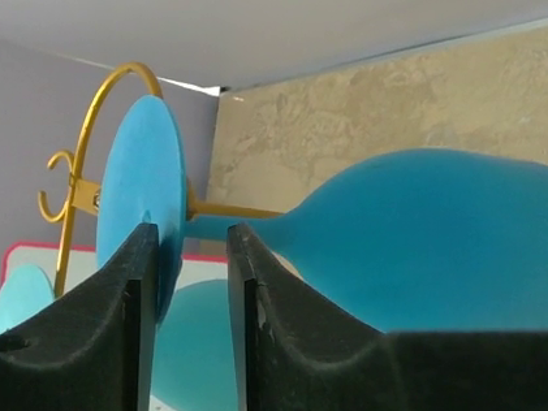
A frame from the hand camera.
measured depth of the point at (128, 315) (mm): 87
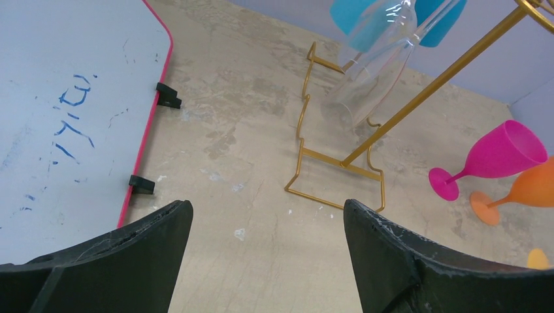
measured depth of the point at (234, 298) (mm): 344
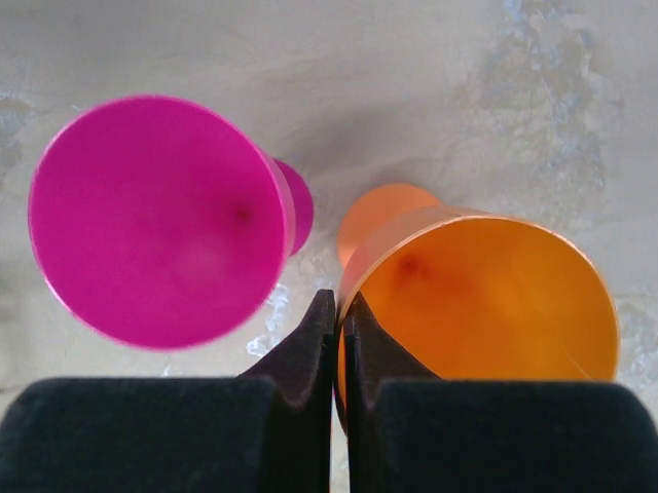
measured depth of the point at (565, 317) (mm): 136
